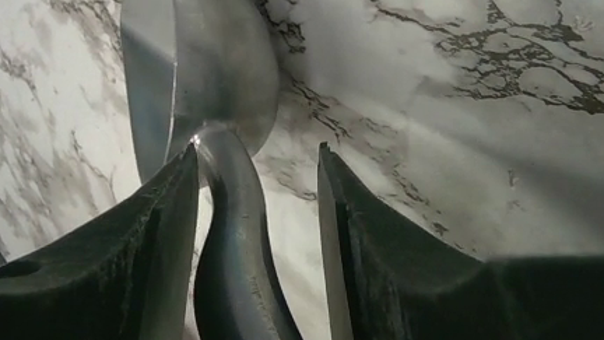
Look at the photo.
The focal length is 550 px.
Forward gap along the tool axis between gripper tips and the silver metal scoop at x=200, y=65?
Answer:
3.8 centimeters
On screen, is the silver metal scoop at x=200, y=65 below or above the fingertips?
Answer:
Above
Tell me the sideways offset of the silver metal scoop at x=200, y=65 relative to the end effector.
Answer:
Left: 1.9 centimeters
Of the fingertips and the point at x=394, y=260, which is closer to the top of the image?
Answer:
The fingertips
